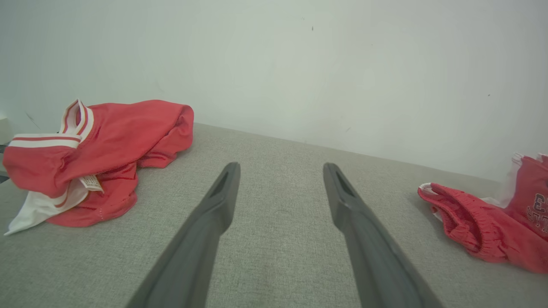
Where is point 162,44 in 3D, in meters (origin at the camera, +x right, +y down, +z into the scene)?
(-0.305, -0.329, 0.558)

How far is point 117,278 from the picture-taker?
0.576 feet

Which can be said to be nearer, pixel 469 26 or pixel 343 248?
pixel 343 248

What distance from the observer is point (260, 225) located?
9.53 inches

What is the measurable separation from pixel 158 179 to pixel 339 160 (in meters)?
0.33

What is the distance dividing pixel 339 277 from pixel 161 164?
272 mm

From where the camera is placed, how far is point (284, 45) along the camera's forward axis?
55.1 cm

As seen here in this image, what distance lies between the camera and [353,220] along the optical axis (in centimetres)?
7.4

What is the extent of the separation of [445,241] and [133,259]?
0.38 meters

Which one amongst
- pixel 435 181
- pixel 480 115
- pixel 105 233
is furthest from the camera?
pixel 480 115

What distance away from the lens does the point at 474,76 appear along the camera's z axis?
56.7 centimetres

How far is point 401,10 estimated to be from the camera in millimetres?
503

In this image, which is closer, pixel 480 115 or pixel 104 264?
pixel 104 264

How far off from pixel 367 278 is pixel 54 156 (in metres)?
0.29

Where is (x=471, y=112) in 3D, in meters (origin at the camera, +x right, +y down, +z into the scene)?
(0.612, -0.160, 0.614)

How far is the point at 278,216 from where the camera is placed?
25.7cm

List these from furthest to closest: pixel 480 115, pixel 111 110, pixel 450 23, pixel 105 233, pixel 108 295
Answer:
pixel 480 115
pixel 450 23
pixel 111 110
pixel 105 233
pixel 108 295

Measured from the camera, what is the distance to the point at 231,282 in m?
0.19

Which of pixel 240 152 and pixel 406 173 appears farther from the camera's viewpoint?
pixel 406 173

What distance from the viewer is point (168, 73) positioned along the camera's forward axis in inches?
23.31

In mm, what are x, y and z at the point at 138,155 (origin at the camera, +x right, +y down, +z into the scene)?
(-183, -11, 275)

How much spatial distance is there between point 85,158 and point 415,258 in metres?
0.40

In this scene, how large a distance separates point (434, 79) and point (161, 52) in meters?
0.78
